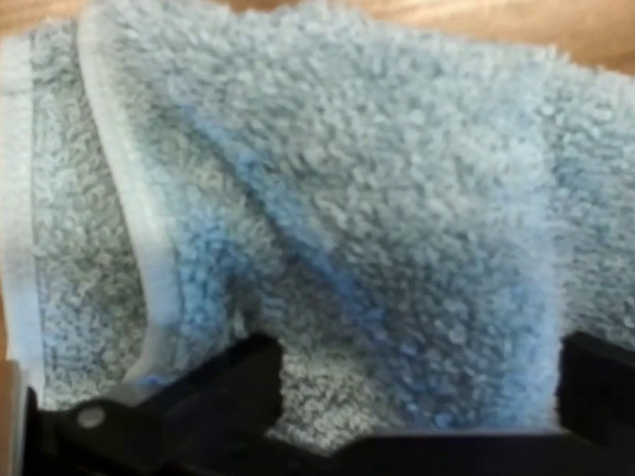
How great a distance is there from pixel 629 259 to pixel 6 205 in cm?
14.2

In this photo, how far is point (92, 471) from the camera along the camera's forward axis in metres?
0.089

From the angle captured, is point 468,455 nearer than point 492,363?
Yes

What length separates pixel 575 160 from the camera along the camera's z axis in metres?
0.130

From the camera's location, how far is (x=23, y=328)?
0.429 feet

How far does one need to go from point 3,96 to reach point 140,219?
0.043m

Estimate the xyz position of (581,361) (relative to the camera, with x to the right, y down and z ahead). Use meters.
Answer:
(0.057, 0.027, 0.125)

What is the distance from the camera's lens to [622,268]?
0.437ft

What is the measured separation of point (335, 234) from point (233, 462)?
0.187ft

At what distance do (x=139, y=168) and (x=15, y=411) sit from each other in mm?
57

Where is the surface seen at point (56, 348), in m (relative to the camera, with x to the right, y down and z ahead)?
(-0.061, 0.026, 0.132)

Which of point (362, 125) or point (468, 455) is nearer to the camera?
point (468, 455)

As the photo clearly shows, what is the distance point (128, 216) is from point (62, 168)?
21 mm

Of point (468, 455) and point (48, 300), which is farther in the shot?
point (48, 300)

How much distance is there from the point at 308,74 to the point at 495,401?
0.084 m

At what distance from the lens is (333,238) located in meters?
0.125

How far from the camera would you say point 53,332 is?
132 mm

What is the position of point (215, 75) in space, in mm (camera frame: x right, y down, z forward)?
(-23, -36, 125)

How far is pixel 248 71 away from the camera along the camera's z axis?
0.409ft

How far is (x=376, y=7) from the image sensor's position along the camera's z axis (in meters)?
0.136

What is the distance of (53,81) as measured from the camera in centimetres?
13.2
